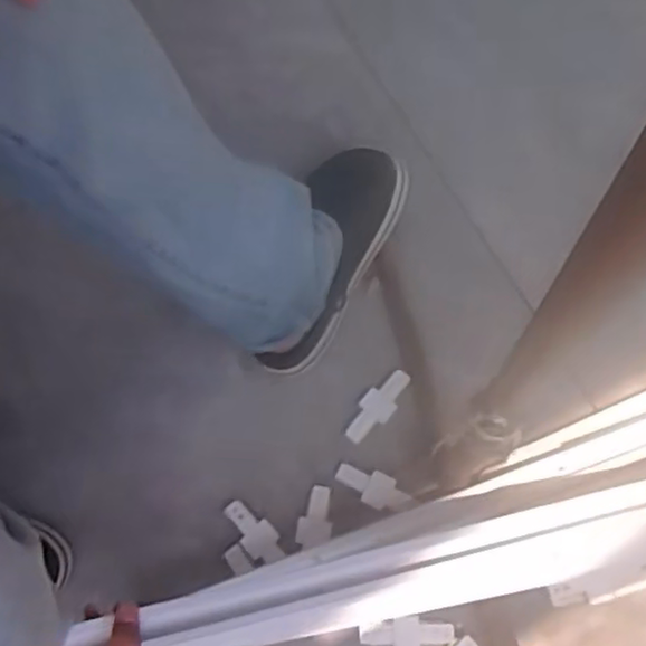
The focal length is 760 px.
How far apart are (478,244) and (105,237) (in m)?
0.47

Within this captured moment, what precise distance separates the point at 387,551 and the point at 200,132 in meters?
0.37

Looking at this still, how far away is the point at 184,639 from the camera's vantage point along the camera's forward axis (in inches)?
21.13

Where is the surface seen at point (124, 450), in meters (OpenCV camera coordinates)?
(-0.219, 0.141, 0.842)

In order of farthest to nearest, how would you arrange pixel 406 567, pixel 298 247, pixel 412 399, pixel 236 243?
1. pixel 412 399
2. pixel 298 247
3. pixel 236 243
4. pixel 406 567

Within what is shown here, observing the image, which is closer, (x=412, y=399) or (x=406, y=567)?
(x=406, y=567)

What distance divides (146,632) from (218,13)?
0.79m

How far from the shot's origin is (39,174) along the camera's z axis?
493 mm

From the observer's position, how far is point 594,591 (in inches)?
28.82

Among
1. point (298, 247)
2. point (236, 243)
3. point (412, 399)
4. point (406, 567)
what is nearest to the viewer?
point (406, 567)

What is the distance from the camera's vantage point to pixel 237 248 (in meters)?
0.66

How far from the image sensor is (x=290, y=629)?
1.832ft

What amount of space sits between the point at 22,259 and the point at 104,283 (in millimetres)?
97

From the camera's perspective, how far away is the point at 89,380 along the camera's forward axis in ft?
2.83

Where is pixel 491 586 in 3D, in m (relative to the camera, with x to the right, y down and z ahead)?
(0.135, 0.211, 0.614)

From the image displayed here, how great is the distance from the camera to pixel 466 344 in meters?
0.85

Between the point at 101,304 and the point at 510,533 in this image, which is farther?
the point at 101,304

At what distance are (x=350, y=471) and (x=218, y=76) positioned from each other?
527 millimetres

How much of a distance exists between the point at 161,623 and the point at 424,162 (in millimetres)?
591

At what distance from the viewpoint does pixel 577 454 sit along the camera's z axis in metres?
0.77

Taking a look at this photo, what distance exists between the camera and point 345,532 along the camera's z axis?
0.76 metres

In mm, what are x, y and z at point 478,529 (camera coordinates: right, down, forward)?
(128, 169, 625)

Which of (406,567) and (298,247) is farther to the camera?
(298,247)
